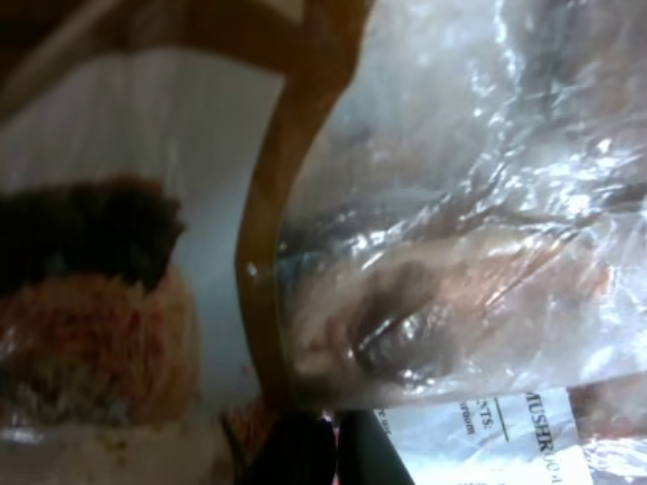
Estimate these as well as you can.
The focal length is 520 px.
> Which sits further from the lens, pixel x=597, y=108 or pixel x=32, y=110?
pixel x=597, y=108
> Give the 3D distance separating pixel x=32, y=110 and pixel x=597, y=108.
9.6 cm
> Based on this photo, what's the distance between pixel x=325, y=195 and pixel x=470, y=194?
2.8 cm
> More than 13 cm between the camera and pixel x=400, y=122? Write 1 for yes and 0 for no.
0
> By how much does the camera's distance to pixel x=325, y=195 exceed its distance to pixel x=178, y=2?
2.2 cm
